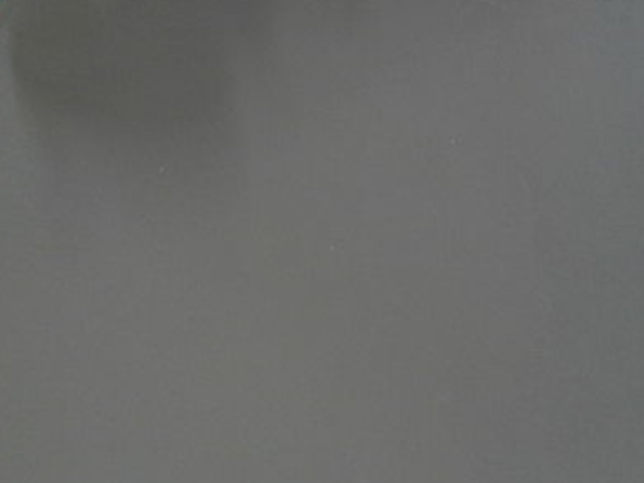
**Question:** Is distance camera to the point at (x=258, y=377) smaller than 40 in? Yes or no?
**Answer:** yes

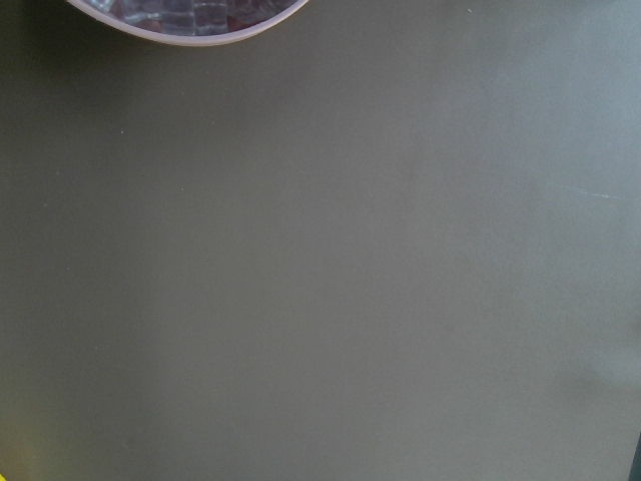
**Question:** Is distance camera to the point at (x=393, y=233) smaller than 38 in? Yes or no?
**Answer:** yes

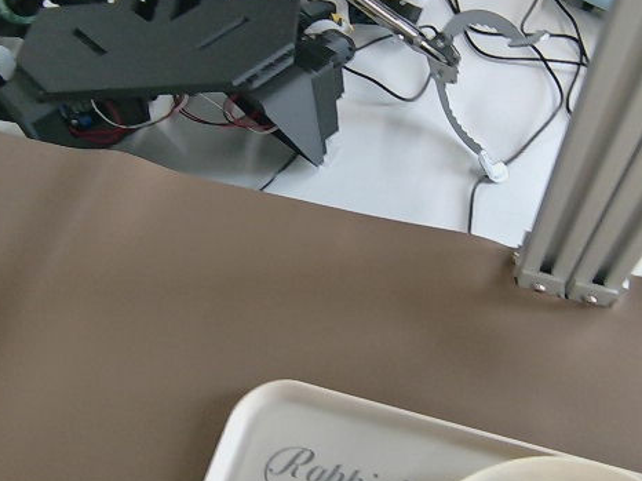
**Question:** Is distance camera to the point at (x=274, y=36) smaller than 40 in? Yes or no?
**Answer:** yes

